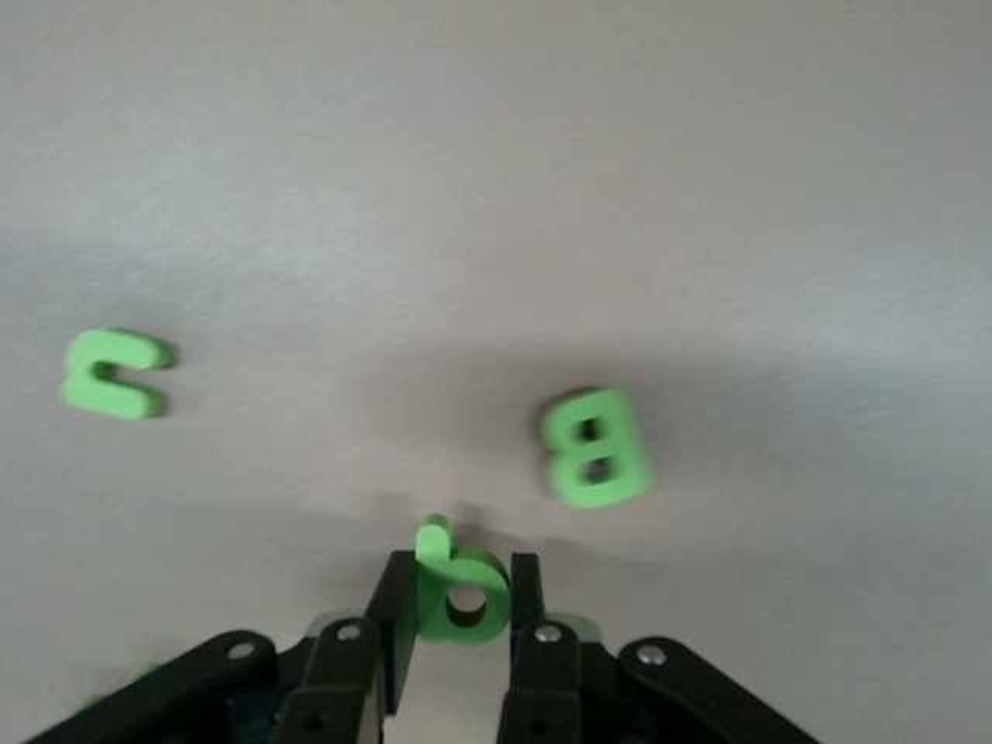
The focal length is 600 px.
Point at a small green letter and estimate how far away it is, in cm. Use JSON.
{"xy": [600, 468], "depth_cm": 17.3}
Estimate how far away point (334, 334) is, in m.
0.172
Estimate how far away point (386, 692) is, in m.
0.126
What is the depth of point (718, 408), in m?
0.174
